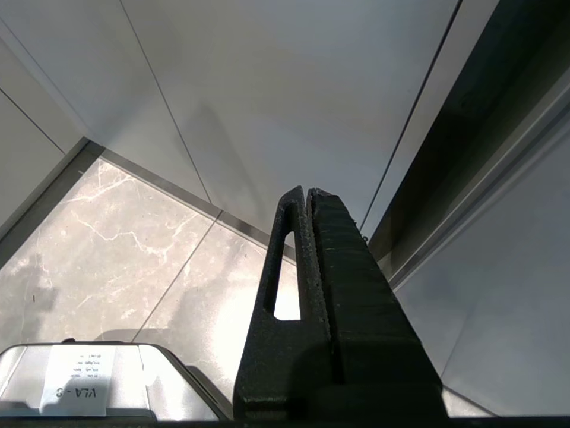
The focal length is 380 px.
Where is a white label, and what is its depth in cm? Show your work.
Pixel: (80, 363)
Endpoints: (46, 376), (109, 385)
Apparent span = sqrt((109 - 46)^2 + (385 - 376)^2) = 64 px
Physical span: about 10.1 cm
Distance = focal length * physical span / apparent span = 380 * 10.1 / 64 = 60.0 cm
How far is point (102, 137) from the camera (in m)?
0.832
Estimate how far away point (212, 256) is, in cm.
90.3
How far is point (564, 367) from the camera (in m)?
0.415
